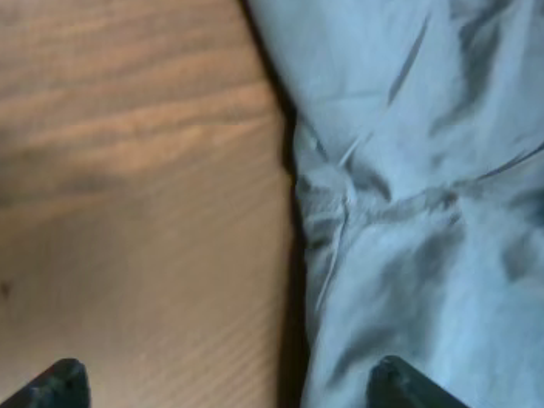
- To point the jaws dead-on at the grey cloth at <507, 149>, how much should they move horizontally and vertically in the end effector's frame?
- 7.4 inches right; 1.7 inches down
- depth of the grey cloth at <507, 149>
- about 13.4 inches
